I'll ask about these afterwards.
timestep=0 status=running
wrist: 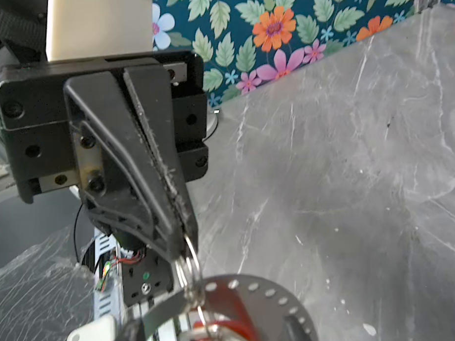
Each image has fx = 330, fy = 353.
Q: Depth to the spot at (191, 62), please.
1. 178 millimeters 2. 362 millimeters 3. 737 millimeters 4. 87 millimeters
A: 1.
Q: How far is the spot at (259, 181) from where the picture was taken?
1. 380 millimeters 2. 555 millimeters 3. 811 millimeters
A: 2.
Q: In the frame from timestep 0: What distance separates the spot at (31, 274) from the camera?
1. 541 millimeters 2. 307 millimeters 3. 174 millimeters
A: 1.
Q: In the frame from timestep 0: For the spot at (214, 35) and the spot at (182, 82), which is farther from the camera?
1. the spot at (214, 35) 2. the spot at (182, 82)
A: 1.
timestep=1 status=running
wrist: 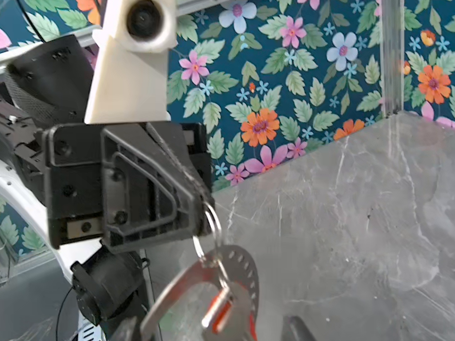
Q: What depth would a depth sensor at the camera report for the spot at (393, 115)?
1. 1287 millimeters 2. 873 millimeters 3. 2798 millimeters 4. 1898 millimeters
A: 2.
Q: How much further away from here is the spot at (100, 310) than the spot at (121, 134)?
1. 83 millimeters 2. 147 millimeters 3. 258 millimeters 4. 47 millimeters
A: 3.
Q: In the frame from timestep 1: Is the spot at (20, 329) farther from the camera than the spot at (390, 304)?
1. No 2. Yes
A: 2.
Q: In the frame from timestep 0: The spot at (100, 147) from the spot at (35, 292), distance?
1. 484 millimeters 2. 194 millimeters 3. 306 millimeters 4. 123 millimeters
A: 1.
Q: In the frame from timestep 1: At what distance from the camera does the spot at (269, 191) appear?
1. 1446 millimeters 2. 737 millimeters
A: 2.
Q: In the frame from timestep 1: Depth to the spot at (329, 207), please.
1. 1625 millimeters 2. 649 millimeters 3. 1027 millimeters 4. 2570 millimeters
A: 2.
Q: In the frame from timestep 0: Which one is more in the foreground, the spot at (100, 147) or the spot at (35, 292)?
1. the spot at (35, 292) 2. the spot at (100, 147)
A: 2.
